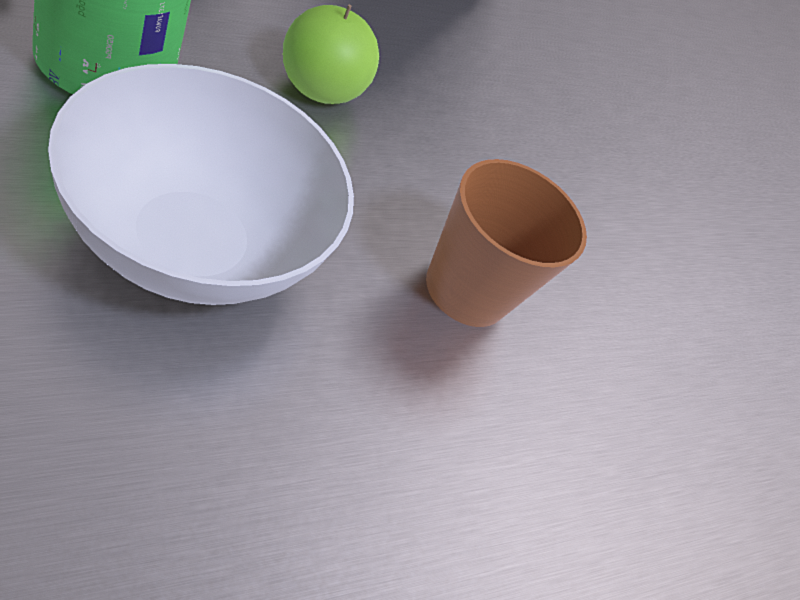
For this image, determine the depth of the spot at pixel 790,220. (in cm)
Answer:
74.8 cm.
How far back from the lens is the bowl near 199,182, in cm?
Answer:
49.3 cm.
Give the depth of the cup near 514,222 relative to the camera. (in cm)
Answer:
52.4 cm.
is the camera less than 20 cm away from the spot at pixel 324,45
Answer:
No.
How far is the bowl near 199,182 located from the cup near 514,222, in cm?
Answer:
20.1 cm.
Is it more than 30 cm from the camera to the spot at pixel 370,54?
Answer:
Yes.
Can you tell how far the spot at pixel 204,275 is from the camera, in cm?
Answer:
45.5 cm.
